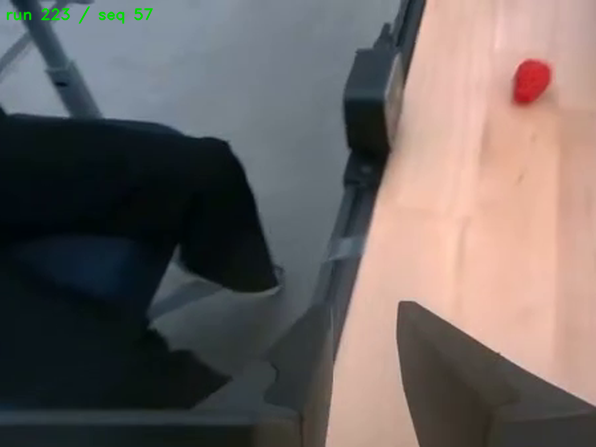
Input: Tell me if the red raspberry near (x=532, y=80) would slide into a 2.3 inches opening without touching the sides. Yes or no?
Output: Yes.
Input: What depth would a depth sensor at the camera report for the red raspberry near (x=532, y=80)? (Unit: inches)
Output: 10.9 inches.
